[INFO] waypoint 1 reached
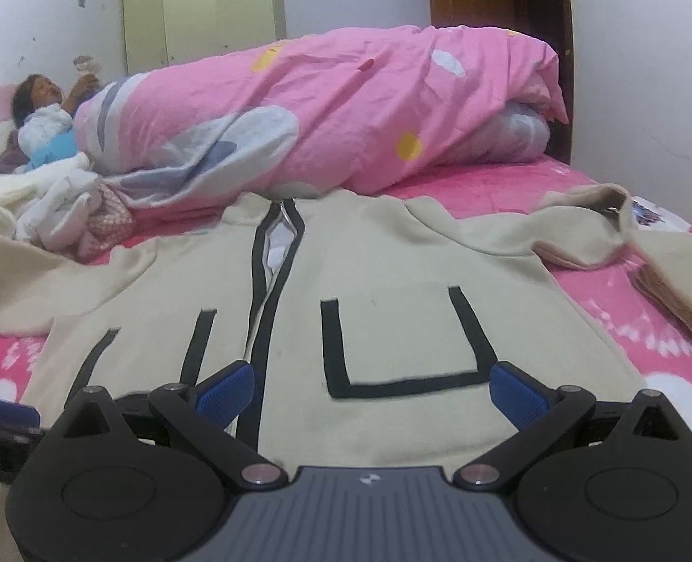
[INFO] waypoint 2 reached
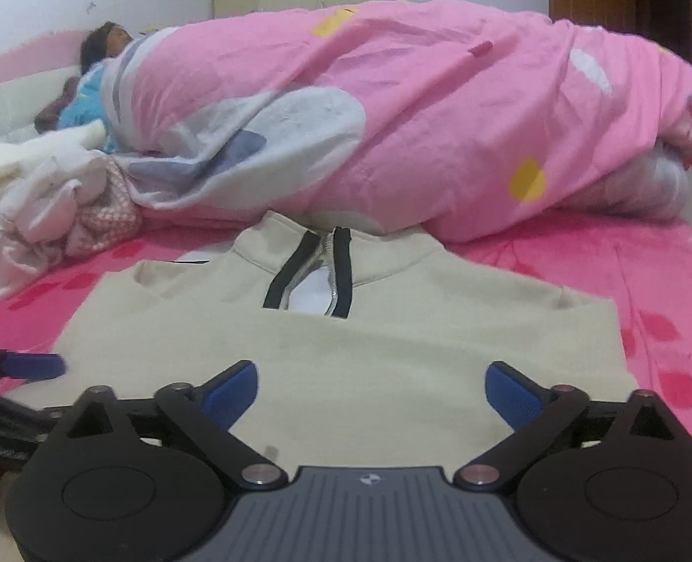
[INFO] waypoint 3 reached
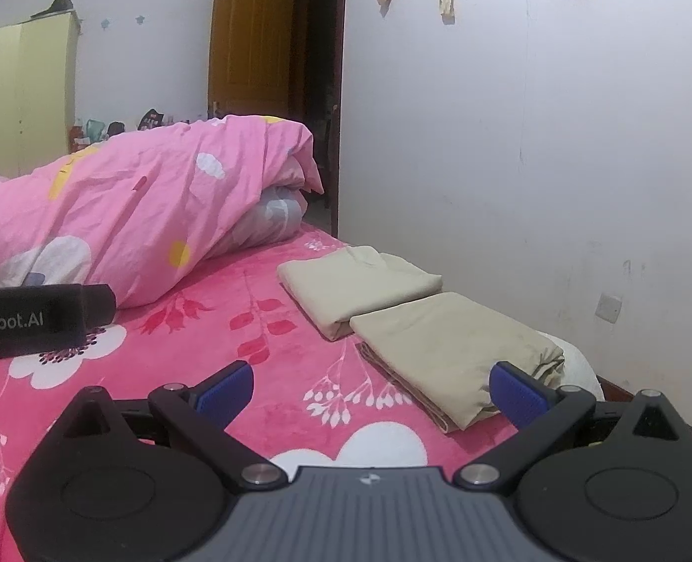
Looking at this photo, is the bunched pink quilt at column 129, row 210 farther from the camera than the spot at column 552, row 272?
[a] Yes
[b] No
b
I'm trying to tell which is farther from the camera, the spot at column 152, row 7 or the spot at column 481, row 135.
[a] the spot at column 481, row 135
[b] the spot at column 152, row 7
b
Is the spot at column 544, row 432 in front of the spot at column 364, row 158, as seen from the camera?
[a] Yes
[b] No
a
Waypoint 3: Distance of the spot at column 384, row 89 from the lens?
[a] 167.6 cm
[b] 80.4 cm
a
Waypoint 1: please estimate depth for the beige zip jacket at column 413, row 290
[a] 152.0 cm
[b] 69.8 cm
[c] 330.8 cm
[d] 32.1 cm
d
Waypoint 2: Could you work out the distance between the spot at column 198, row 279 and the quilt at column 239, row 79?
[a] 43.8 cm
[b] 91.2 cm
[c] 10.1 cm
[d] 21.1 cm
d
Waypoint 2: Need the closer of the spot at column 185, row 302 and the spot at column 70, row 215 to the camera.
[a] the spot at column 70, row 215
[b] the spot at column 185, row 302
b
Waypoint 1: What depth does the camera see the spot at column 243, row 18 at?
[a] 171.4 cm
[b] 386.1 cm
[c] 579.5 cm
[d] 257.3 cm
a
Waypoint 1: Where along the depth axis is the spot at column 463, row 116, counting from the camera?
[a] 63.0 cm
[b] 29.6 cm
a
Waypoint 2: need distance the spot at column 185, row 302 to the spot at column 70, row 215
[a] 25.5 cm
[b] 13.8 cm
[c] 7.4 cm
a
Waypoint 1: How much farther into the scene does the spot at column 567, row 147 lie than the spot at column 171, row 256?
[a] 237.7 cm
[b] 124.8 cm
b
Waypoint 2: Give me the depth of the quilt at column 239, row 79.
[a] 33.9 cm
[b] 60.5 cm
a
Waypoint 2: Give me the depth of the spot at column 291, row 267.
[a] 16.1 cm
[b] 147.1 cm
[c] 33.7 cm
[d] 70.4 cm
c
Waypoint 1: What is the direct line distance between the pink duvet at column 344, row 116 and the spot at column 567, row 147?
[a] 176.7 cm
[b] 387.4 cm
a
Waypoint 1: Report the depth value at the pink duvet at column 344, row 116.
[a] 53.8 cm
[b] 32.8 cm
a
